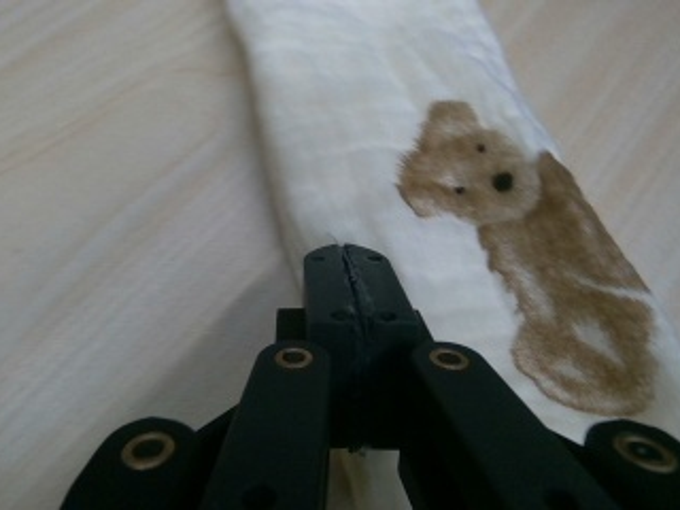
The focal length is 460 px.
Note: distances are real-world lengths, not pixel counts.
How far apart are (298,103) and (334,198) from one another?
0.03 meters

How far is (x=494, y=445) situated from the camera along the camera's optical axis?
56 millimetres

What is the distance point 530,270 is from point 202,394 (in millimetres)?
79

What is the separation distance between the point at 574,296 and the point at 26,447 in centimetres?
12.4

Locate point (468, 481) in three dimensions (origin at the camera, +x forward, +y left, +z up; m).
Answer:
(0.055, -0.015, -0.026)

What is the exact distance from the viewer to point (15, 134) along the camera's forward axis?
0.12m

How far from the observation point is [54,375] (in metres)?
0.10

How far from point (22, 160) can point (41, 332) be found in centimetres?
4.9

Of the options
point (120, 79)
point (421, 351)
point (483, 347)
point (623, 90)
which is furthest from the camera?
point (623, 90)

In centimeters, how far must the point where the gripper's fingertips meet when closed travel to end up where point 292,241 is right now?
1.6

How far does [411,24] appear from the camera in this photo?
141mm

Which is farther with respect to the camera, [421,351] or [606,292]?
[606,292]

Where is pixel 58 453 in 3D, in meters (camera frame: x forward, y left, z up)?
(0.096, 0.062, -0.044)

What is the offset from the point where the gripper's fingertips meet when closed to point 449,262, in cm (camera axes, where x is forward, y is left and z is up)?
(-0.9, -2.3, 0.5)

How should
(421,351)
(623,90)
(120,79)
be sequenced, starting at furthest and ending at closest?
(623,90) → (120,79) → (421,351)

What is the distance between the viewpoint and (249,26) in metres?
0.14

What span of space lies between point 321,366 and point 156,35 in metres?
0.12

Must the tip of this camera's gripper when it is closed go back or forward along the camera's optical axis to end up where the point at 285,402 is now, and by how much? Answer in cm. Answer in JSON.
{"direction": "back", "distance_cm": 5.2}

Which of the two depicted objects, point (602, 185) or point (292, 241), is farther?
point (602, 185)

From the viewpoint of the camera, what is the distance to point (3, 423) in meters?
0.10

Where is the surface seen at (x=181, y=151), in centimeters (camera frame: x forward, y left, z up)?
(12.5, 4.4, 2.9)

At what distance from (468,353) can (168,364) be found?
0.07 meters

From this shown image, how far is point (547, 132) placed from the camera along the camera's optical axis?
144 millimetres

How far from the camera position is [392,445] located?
7.9 cm

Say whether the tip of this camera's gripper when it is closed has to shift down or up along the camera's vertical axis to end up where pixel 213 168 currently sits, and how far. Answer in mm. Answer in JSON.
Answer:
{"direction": "up", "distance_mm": 30}

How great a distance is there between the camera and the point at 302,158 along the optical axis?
4.35 inches
